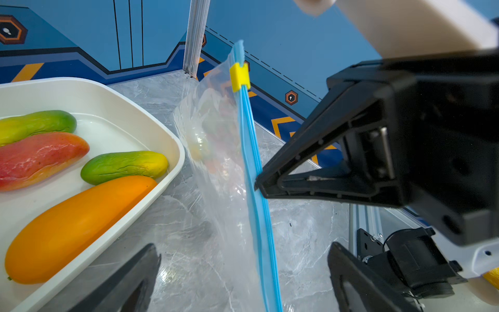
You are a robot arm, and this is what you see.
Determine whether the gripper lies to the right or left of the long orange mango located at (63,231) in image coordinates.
right
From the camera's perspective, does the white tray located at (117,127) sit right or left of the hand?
left
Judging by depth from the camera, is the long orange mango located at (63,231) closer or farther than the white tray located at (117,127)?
closer
